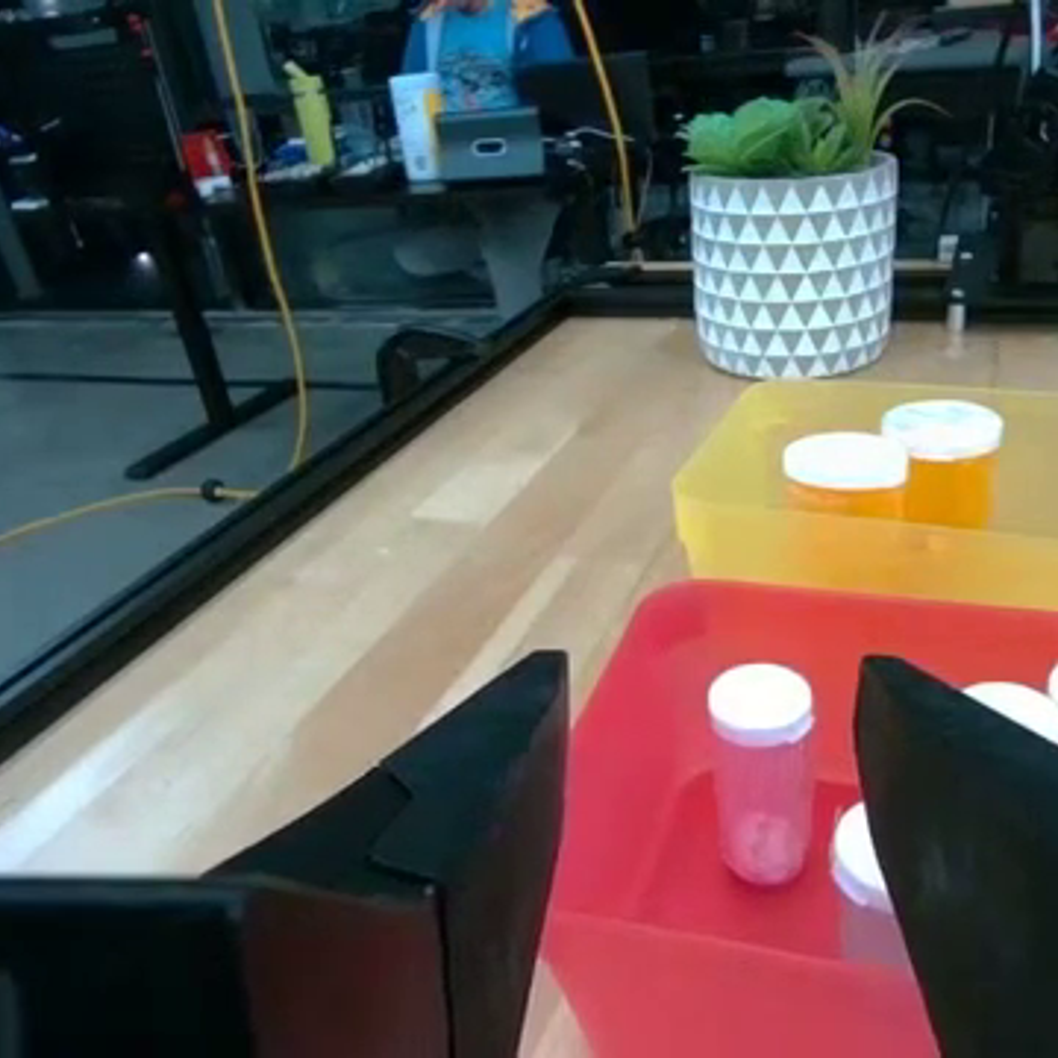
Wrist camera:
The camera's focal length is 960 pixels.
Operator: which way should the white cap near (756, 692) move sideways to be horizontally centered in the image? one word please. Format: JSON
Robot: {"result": "left"}
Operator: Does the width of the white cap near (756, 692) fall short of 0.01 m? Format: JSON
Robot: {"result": false}
